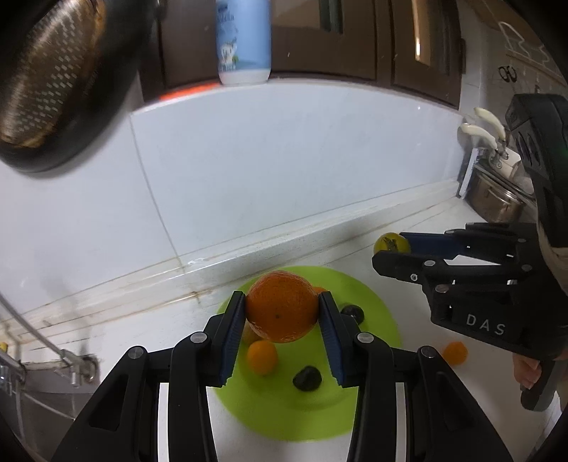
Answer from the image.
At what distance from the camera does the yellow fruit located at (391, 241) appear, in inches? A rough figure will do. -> Depth: 5 inches.
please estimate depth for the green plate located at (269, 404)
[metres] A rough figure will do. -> Depth: 0.17 metres.
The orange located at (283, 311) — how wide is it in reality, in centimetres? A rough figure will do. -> Something like 4 centimetres.
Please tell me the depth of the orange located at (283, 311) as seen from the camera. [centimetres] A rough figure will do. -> Estimated at 10 centimetres.
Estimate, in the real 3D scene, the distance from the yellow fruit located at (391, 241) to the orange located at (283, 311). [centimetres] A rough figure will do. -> 9 centimetres
